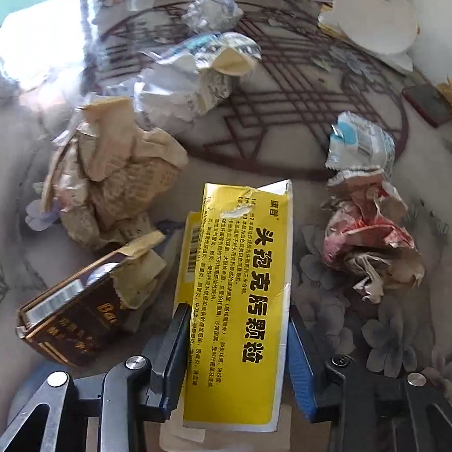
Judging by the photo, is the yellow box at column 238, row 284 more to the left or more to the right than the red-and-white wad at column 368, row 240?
Left
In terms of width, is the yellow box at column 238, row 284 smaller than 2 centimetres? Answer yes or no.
No
